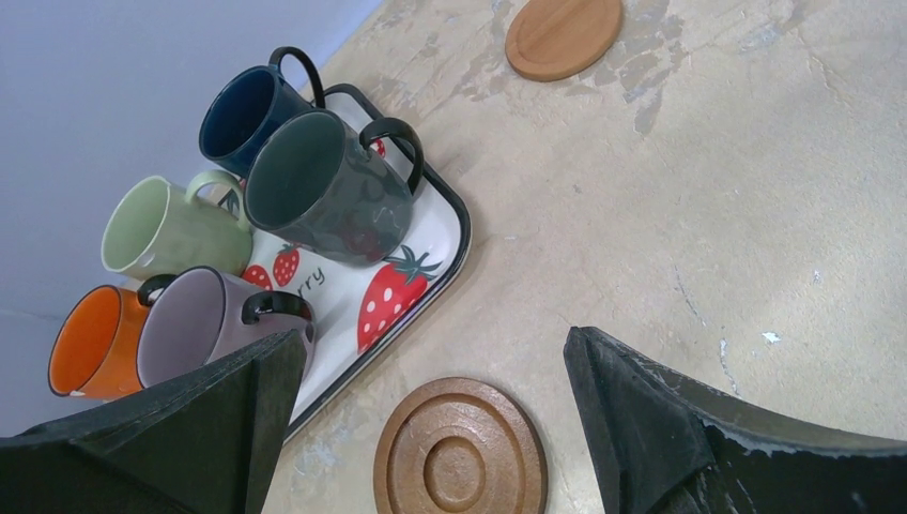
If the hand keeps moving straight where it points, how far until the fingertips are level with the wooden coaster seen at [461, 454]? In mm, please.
17 millimeters
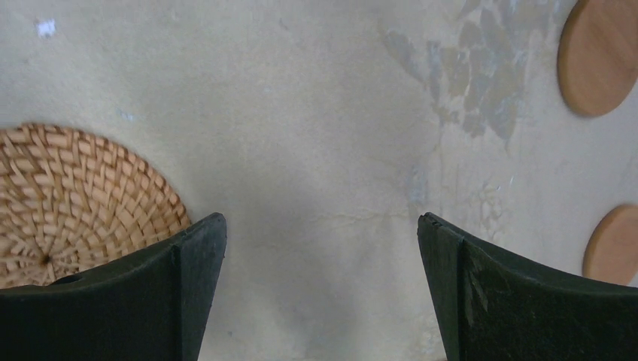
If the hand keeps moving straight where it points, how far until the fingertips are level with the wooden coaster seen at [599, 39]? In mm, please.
137 millimeters
